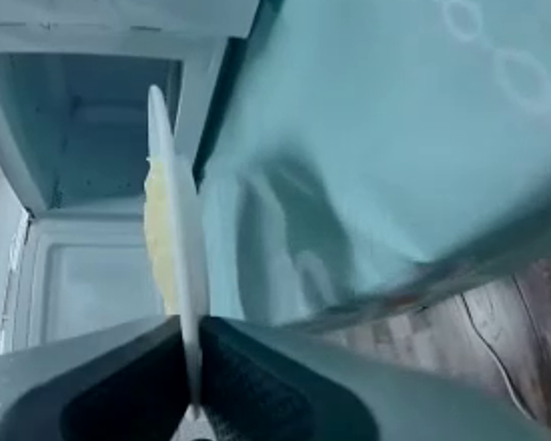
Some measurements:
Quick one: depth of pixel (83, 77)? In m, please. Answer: 0.409
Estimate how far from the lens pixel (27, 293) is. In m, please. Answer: 0.333
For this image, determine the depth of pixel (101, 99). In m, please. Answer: 0.463
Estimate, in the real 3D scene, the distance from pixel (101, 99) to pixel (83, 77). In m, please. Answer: 0.059
